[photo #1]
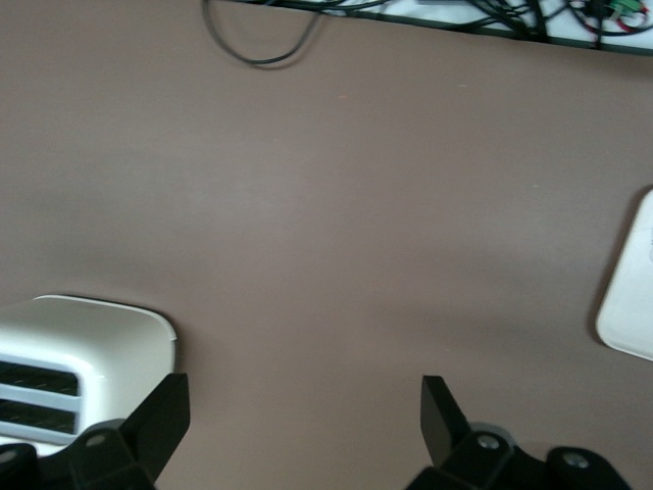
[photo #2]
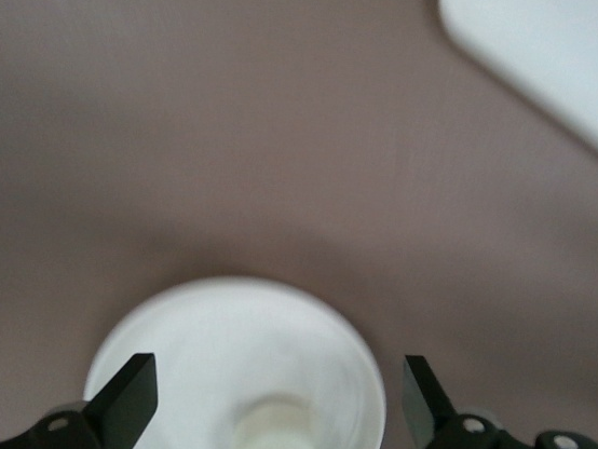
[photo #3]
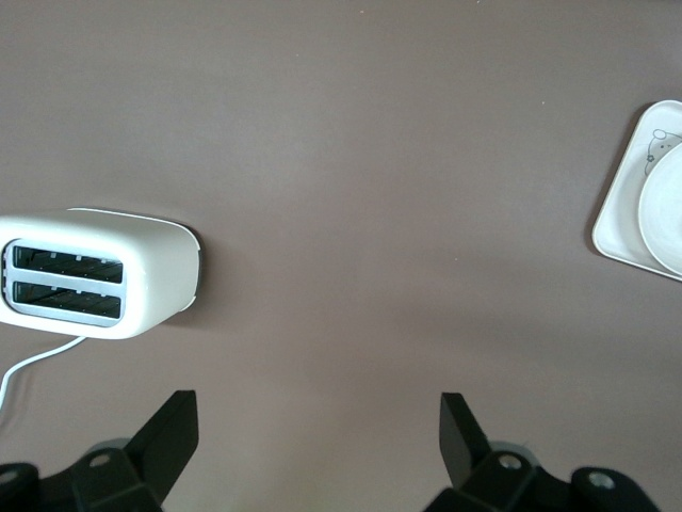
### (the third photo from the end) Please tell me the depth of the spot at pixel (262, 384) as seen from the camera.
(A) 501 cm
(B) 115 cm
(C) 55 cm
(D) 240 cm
C

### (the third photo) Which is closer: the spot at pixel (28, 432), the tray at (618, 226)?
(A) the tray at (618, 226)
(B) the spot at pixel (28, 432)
A

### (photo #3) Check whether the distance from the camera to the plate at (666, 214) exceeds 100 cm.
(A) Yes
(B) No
B

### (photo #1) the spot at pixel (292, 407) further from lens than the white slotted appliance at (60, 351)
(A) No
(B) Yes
B

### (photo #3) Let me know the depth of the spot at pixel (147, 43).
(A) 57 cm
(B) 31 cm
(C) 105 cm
A

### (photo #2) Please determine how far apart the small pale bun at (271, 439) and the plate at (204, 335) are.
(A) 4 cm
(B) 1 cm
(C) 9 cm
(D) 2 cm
C

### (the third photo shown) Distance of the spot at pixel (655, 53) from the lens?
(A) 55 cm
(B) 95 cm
A

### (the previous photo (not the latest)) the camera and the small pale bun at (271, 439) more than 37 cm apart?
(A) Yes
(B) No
B

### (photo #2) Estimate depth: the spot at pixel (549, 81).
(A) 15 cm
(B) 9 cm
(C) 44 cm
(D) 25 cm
D

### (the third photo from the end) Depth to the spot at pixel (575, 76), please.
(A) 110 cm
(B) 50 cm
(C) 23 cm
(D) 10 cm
B

